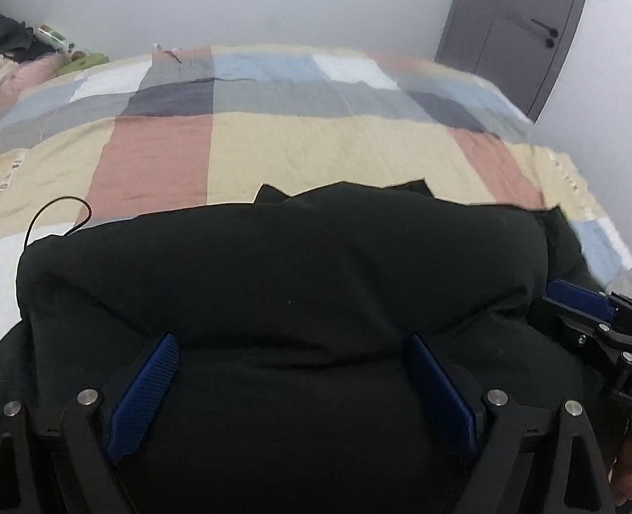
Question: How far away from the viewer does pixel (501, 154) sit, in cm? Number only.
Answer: 54.9

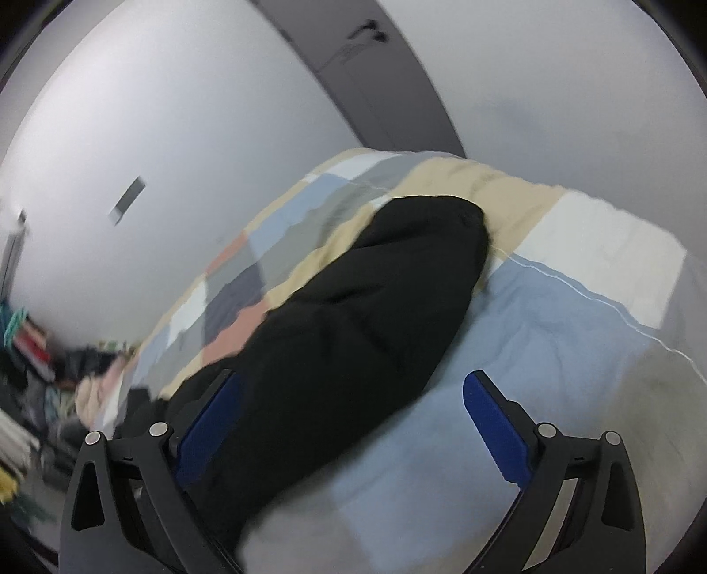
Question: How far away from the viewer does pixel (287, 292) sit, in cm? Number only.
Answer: 37.3

